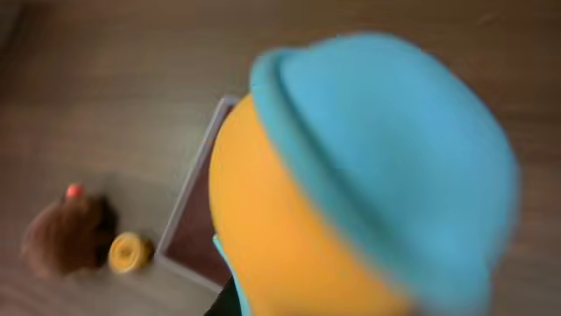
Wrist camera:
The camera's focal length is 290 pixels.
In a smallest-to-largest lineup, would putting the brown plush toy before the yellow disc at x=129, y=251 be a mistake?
Yes.
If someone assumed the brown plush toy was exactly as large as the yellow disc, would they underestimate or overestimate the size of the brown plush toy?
Underestimate.
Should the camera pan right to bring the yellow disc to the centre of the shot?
No.
